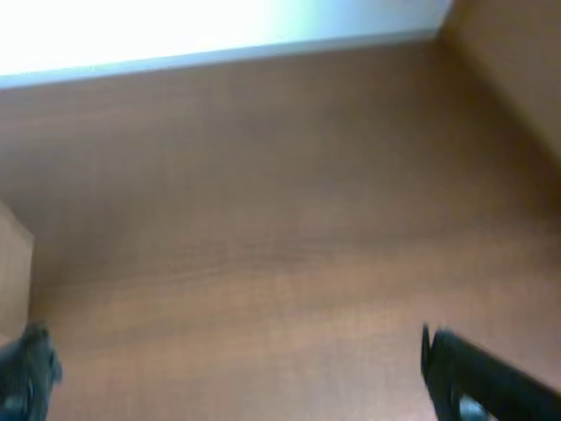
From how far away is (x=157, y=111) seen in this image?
1.918ft

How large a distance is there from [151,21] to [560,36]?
60.0cm

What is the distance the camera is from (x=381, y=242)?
0.491 metres

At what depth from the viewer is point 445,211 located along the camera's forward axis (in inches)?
20.80

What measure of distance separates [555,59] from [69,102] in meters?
0.736

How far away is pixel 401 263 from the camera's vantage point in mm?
476

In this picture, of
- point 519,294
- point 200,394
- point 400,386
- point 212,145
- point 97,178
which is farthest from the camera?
point 212,145

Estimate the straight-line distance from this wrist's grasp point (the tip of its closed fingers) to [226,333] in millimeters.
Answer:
329

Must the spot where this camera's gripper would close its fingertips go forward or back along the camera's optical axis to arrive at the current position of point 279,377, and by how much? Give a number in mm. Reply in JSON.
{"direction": "forward", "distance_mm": 293}

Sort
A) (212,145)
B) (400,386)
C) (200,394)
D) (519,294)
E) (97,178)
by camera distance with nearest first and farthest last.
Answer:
(200,394)
(400,386)
(519,294)
(97,178)
(212,145)

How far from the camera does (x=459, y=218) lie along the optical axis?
52.4cm

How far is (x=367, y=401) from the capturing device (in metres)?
0.385

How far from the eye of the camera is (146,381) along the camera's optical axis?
0.370 m

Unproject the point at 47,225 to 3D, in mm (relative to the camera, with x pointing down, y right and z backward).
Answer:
(19, -297, -455)

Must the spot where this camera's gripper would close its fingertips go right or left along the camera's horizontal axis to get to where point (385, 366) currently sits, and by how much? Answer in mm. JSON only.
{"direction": "right", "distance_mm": 117}

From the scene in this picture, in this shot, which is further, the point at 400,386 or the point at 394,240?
the point at 394,240

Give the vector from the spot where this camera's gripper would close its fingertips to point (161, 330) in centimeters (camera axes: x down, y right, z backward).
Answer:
(9.5, -11.9, -30.5)

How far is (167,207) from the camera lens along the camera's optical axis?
488 mm

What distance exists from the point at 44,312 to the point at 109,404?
127mm

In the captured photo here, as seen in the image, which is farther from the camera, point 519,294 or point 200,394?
point 519,294

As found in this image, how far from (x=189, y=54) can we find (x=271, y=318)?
480 mm

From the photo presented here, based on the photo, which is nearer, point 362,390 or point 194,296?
point 362,390

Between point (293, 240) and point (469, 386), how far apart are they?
0.399m

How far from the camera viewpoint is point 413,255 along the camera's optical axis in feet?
1.589

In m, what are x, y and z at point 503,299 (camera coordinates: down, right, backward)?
(0.103, 0.256, -0.464)

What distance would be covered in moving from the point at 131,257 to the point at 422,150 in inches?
17.40

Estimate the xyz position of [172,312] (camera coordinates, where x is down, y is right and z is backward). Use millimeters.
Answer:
(113, -120, -411)
